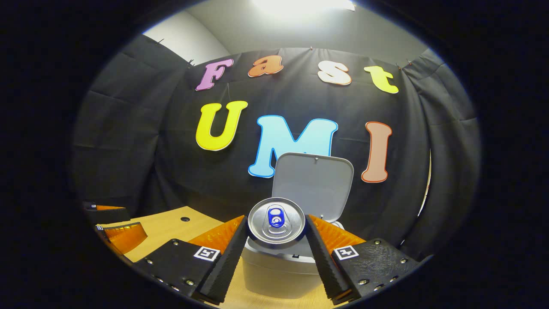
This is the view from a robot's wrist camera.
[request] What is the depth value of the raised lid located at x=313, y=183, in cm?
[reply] 29.5
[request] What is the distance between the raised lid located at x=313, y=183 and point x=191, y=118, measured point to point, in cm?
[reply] 79.1
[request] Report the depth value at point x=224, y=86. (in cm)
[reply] 68.5
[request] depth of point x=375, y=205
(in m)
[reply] 0.461
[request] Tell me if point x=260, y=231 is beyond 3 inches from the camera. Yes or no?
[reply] Yes.
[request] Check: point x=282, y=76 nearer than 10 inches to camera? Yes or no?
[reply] No.
